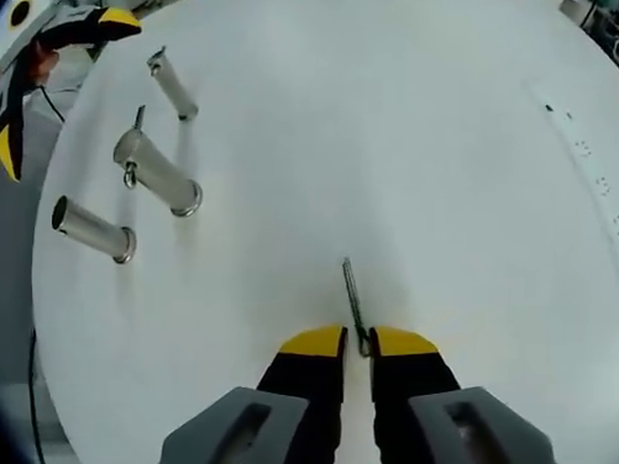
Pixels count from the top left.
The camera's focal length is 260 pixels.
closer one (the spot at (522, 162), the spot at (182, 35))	The spot at (522, 162).
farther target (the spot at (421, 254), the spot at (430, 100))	The spot at (430, 100).
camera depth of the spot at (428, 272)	129 mm.
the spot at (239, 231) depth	147 mm.
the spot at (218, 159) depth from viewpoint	164 mm.
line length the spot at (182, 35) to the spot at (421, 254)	370 mm.
